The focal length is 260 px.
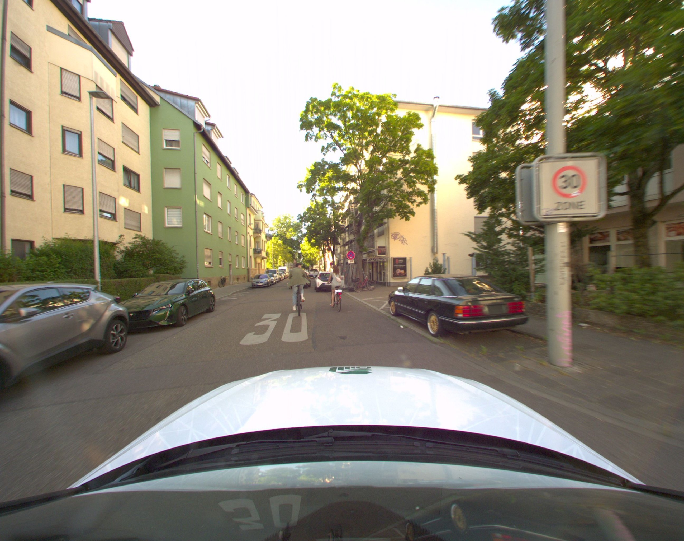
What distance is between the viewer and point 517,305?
5367mm

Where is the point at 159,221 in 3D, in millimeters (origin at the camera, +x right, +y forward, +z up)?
(-14112, 19314, 3554)

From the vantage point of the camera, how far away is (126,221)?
653 inches

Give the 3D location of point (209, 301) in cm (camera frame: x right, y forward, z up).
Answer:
(-564, 1053, -130)

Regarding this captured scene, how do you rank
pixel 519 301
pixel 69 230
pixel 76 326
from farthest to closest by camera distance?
1. pixel 69 230
2. pixel 519 301
3. pixel 76 326

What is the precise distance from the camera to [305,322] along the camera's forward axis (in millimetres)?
7532

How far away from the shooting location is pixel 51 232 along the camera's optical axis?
11562 mm

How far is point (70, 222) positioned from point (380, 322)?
15195 mm

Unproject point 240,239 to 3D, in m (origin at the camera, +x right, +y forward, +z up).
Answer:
(-14.16, 34.17, 3.80)

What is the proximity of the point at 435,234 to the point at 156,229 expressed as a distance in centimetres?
2145

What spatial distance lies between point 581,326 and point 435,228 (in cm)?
1524

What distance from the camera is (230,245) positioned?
29322 mm

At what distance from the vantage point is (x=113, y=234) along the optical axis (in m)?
14.0

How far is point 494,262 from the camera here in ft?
29.6

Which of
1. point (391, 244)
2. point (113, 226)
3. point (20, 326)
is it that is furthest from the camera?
point (391, 244)

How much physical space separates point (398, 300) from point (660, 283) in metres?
5.47

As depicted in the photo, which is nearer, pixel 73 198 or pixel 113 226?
pixel 73 198

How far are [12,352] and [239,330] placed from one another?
3729 mm

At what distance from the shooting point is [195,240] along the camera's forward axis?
19.8 meters

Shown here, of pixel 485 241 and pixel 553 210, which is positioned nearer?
pixel 485 241

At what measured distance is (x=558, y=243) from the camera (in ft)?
41.2

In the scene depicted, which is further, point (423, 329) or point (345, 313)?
point (345, 313)

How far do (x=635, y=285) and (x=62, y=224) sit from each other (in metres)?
20.3
